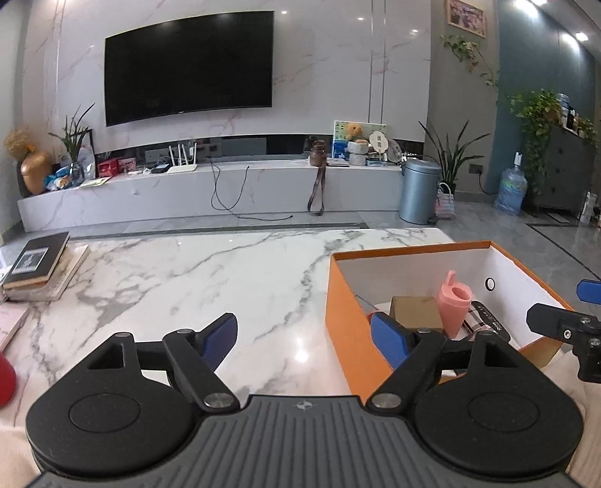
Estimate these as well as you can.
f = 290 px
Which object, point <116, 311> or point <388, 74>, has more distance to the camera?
point <388, 74>
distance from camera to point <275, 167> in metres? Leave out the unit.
1.79
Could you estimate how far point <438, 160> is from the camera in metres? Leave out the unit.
2.09
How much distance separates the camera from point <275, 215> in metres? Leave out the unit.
1.86
